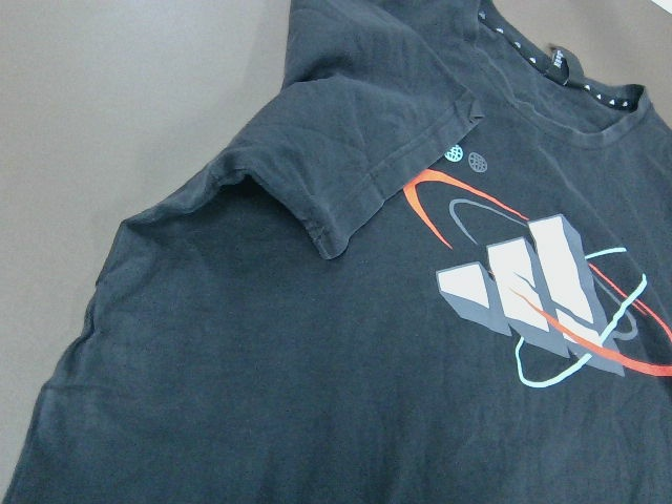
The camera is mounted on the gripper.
Find the depth of the spot at pixel x=311, y=444.
[a] 49.9 inches
[b] 17.7 inches
[c] 29.7 inches
[d] 10.5 inches

d

Depth estimate for the spot at pixel x=503, y=319, please.
[a] 30.8 inches
[b] 20.5 inches
[c] 9.0 inches
[d] 13.6 inches

d

The spot at pixel x=311, y=444 to the spot at pixel x=570, y=112, how far?
[a] 9.4 inches
[b] 5.9 inches
[c] 14.9 inches
[d] 23.7 inches

c

Relative to the camera, is the spot at pixel x=422, y=108 farther off than the spot at pixel x=268, y=202?
[a] No
[b] Yes

b

which one closer to camera, the spot at pixel x=570, y=112 or the spot at pixel x=314, y=391?
[a] the spot at pixel x=570, y=112
[b] the spot at pixel x=314, y=391

b

Give me the range from the camera to the spot at pixel x=358, y=253.
[a] 6.9 inches
[b] 12.6 inches

b

Quick check: how far is the spot at pixel x=314, y=391 from the spot at pixel x=503, y=319?
[a] 5.9 inches
[b] 3.6 inches

a

The spot at pixel x=358, y=253 from the spot at pixel x=268, y=202, distance?
[a] 0.6 inches
[b] 2.6 inches
[c] 1.0 inches
[d] 1.6 inches

b

